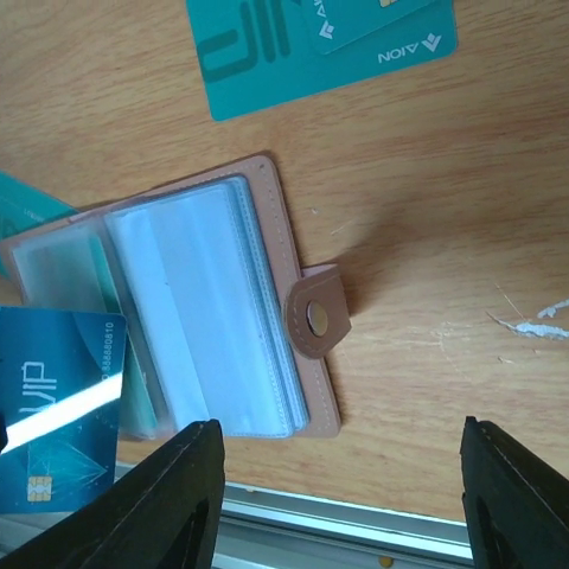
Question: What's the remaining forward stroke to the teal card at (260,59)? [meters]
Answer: 0.10

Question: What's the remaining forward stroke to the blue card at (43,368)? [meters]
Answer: 0.07

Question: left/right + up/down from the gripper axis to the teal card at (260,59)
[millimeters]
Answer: left: 27, up: 71

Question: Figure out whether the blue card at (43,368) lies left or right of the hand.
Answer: left

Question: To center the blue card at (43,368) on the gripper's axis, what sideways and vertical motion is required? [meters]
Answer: left: 0.12, down: 0.04

